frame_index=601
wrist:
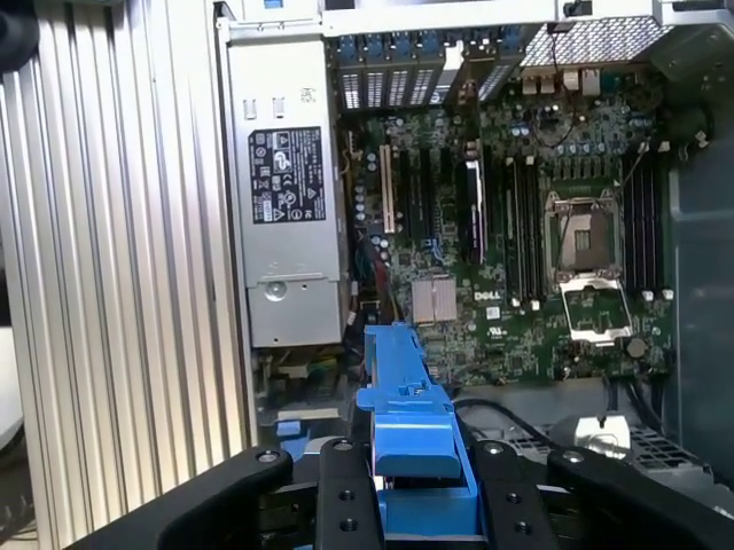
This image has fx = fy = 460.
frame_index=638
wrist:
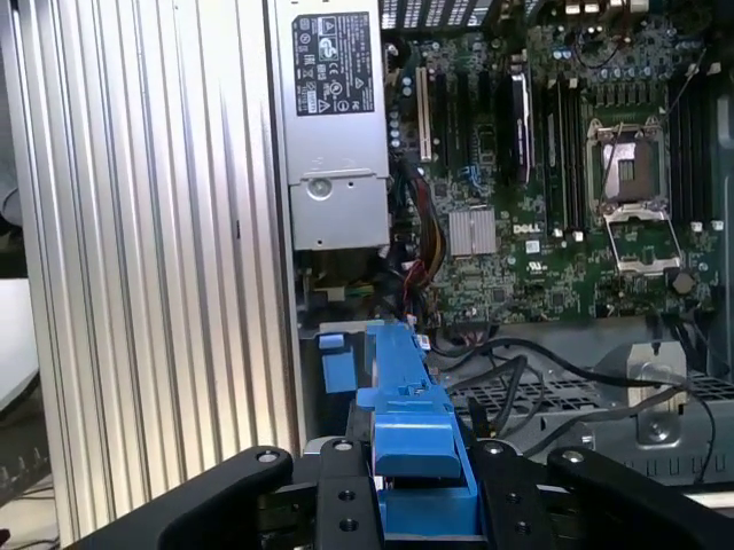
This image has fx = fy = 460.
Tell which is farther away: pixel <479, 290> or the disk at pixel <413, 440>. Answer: pixel <479, 290>
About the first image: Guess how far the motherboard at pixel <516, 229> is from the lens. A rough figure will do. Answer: 46cm
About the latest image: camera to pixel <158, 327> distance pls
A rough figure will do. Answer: 48cm
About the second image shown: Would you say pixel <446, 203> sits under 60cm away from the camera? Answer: yes
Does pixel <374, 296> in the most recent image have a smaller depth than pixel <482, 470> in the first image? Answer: no
